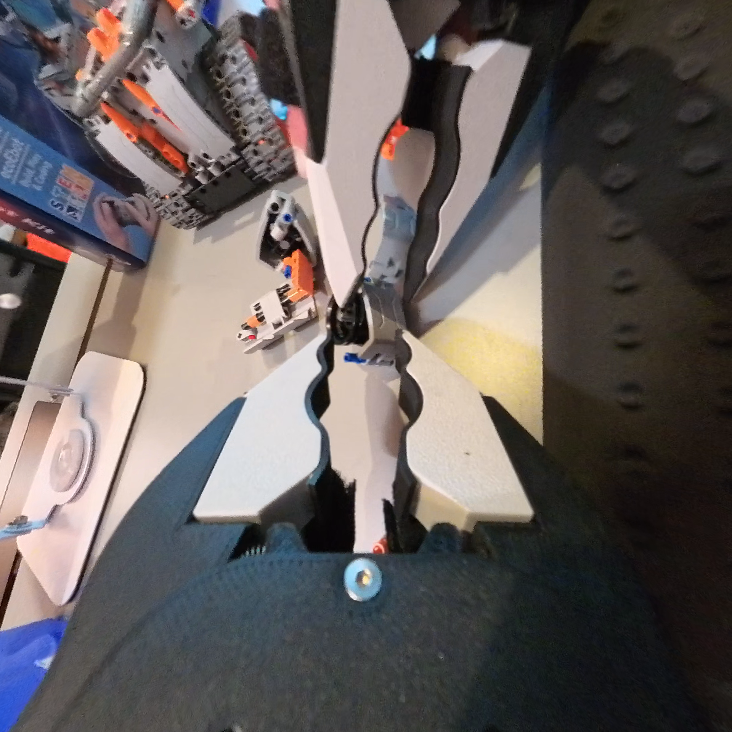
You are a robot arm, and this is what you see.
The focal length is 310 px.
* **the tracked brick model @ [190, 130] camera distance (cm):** 21.5
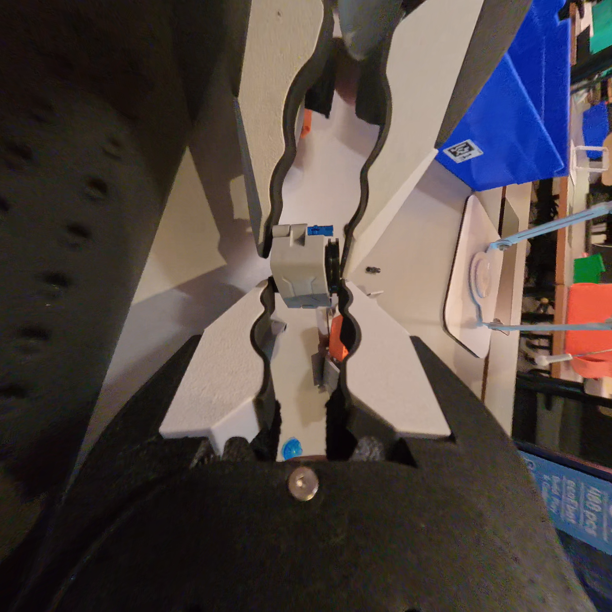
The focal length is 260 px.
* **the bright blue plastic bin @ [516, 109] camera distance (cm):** 23.2
